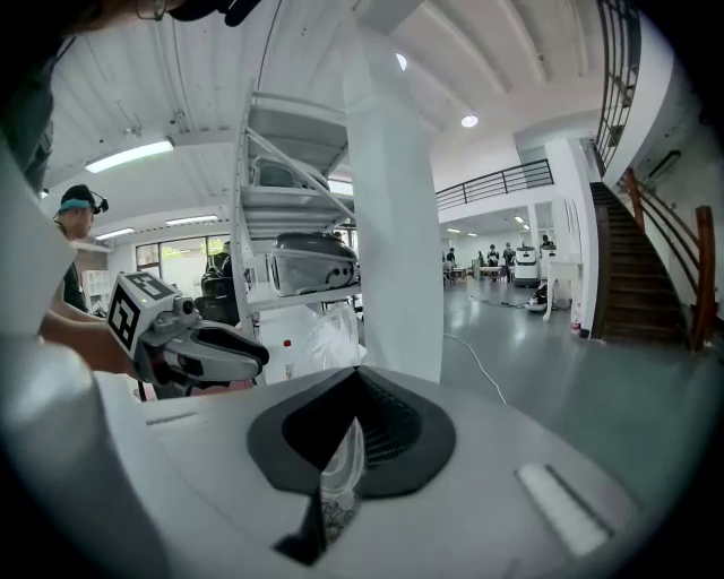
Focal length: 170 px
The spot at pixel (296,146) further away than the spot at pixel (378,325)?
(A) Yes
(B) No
A
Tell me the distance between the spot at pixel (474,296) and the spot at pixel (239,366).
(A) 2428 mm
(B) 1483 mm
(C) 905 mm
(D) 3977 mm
D
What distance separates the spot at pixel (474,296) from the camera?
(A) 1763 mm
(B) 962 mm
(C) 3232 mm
C
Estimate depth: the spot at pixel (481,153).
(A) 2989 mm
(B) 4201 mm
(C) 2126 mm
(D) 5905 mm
B
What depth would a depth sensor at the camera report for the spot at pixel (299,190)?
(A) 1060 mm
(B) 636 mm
B
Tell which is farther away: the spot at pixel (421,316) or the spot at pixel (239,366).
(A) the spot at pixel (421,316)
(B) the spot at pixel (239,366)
A
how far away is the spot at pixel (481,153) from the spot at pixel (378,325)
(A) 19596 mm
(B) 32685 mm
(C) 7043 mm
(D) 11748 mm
C
